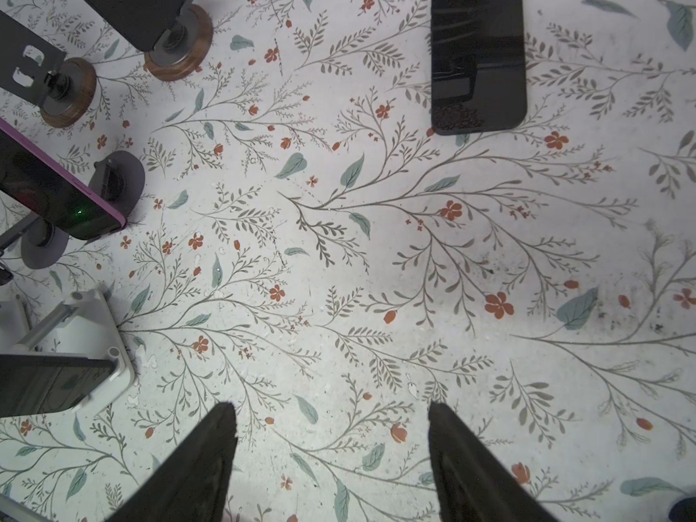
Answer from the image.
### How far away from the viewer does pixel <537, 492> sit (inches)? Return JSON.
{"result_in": 8}

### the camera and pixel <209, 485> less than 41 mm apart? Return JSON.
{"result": false}

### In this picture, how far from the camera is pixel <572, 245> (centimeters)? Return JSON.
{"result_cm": 22}

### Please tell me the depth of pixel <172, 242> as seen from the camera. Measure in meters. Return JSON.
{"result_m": 0.30}

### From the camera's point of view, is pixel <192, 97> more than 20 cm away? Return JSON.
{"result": true}

